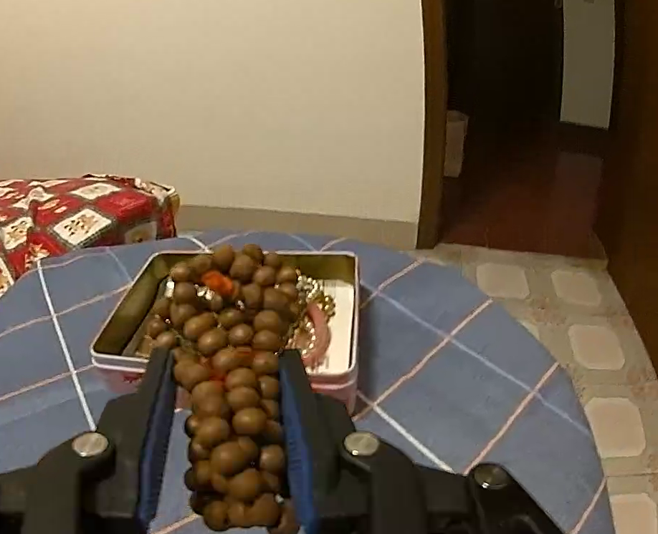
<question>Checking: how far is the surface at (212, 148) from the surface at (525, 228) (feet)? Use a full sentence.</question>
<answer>The Euclidean distance from the surface at (212, 148) to the surface at (525, 228) measures 4.3 ft.</answer>
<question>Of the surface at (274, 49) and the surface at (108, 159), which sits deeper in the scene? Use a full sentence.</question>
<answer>In this photo, of the surface at (274, 49) and the surface at (108, 159), the more distant one is the surface at (108, 159).</answer>
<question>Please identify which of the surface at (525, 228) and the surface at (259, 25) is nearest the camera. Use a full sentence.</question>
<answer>Weighing the surface at (525, 228) against the surface at (259, 25) for camera distance, the nearer is the surface at (259, 25).</answer>
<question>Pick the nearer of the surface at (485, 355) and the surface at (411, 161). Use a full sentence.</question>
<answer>Between the surface at (411, 161) and the surface at (485, 355), the nearer to the camera turns out to be the surface at (485, 355).</answer>
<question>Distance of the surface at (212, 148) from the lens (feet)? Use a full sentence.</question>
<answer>The camera is separated from the surface at (212, 148) by 5.0 ft.</answer>
